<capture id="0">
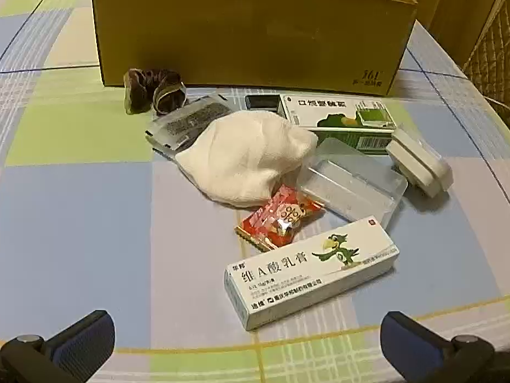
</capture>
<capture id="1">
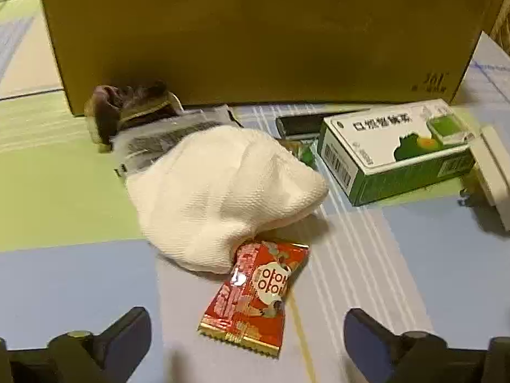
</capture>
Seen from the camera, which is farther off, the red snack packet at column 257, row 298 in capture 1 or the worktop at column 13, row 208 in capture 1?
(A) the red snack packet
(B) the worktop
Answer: B
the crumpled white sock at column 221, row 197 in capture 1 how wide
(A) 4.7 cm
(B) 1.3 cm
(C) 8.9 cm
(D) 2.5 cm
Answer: C
